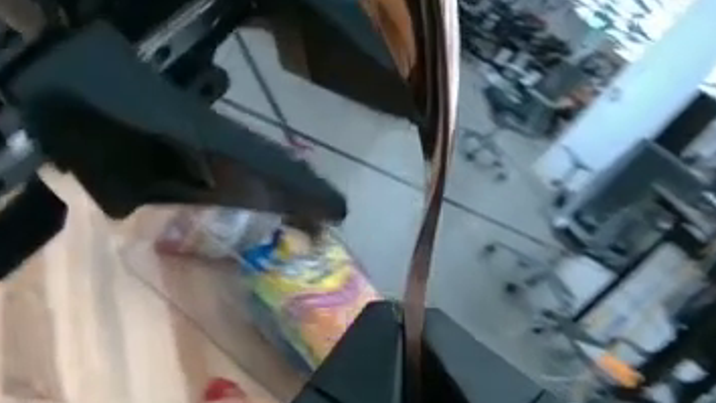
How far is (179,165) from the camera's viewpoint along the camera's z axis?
0.181 metres

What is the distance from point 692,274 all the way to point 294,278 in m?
3.137

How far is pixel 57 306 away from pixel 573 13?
5.309 meters

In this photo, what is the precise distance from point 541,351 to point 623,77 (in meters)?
2.415

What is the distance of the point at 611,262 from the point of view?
3.662 meters

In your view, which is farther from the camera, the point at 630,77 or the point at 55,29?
the point at 630,77

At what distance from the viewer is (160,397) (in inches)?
18.47

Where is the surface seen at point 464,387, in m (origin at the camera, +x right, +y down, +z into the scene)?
(0.012, 0.021, 0.074)

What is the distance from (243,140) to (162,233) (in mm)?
462

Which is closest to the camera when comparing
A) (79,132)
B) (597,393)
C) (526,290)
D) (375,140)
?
(79,132)

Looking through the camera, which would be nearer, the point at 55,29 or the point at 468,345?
the point at 468,345

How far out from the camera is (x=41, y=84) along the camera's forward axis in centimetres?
15.9

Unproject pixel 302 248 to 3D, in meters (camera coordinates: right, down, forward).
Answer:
(-0.051, 0.043, 0.603)

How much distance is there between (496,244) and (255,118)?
72.70 inches

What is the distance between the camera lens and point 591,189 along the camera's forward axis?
3.689 metres

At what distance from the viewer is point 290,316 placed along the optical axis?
537 millimetres

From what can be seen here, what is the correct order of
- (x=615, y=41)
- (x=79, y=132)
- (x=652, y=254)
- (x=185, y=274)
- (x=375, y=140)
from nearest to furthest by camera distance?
(x=79, y=132) < (x=185, y=274) < (x=652, y=254) < (x=375, y=140) < (x=615, y=41)

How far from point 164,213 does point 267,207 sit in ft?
1.507

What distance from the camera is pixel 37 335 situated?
1.454 ft

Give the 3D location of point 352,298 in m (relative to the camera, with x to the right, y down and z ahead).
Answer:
(-0.005, 0.087, 0.584)

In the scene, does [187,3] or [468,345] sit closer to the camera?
[468,345]

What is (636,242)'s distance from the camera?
3.616 metres

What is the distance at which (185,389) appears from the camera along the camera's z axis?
1.614 ft
